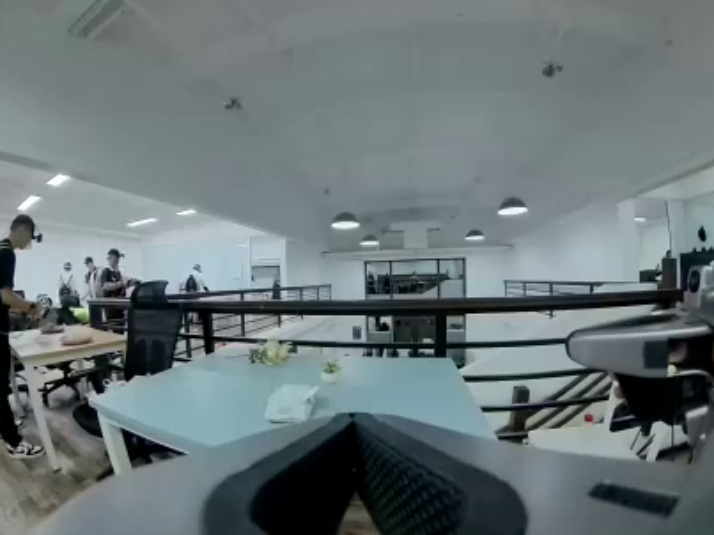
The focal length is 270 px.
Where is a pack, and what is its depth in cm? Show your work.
Pixel: (293, 401)
Opposite edges: (266, 403), (316, 403)
Span in the image = 316 - 266 = 50 px
True span ~ 13.6 cm
Depth = focal length * true span / span in the image = 270 * 13.6 / 50 = 73.4 cm
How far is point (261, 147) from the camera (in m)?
4.115
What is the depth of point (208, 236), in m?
5.737
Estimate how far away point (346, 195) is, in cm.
598.7
